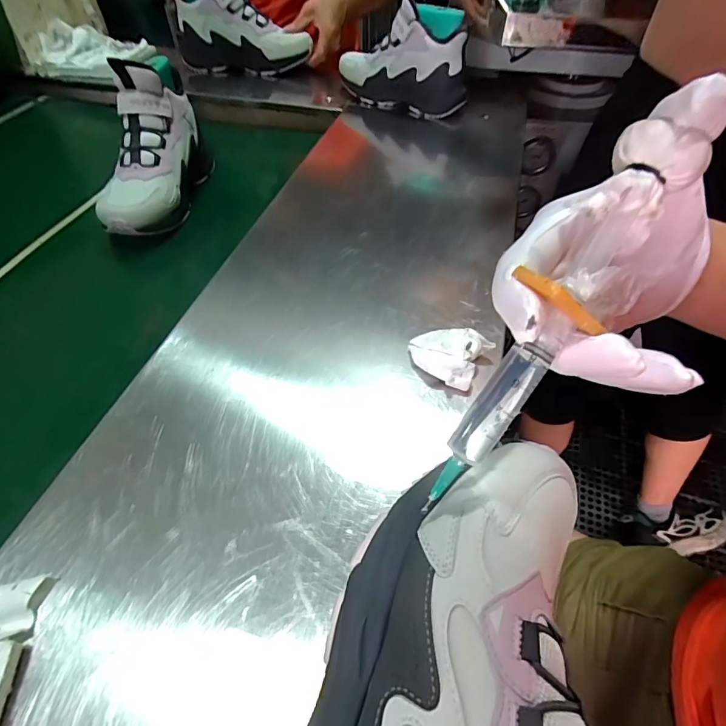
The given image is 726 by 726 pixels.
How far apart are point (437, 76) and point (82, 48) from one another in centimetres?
69.6

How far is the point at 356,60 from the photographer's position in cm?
72.4

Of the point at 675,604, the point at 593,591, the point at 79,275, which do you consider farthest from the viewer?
the point at 79,275

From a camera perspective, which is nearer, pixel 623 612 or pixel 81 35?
pixel 623 612

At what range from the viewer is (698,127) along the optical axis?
6.11 inches

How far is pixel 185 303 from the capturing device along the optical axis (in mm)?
736

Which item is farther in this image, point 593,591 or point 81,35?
point 81,35

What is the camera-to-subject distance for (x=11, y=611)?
0.812 feet

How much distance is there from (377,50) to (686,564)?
803mm

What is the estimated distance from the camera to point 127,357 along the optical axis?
0.756 meters

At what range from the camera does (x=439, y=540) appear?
0.179 m

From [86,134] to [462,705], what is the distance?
1131 mm

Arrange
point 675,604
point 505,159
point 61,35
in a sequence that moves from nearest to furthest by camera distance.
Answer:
point 675,604 → point 505,159 → point 61,35

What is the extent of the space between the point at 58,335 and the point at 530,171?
3.203ft

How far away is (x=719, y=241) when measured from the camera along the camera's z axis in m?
0.255

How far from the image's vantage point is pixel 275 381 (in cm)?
50.5

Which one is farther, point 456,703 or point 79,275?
point 79,275

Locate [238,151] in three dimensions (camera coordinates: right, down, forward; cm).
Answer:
(-24.5, -41.5, 86.4)

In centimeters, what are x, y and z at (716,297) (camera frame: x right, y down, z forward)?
(21.3, -4.0, 26.5)

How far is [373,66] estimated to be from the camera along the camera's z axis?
70.9cm

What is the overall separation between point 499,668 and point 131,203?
22.14 inches

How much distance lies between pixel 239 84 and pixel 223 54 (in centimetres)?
5.3

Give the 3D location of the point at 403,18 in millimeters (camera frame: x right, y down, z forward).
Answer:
(59, -503, 643)
